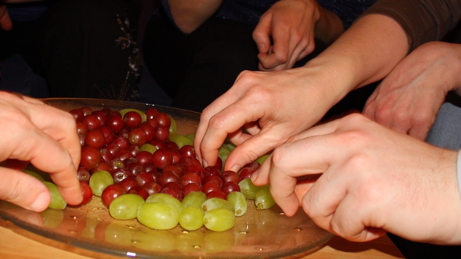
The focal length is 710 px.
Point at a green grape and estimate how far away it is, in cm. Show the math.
Pixel: (157, 215)
Opposite edges: (137, 211), (177, 219)
Size in the image = √((177 − 137)² + (219 − 211)²) = 41 px
True size ≈ 2.9 cm
Distance = focal length × true size / size in the image = 710 × 2.9 / 41 = 50.2 cm
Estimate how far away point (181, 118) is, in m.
0.670
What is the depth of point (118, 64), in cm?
83.8
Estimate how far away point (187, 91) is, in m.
0.801
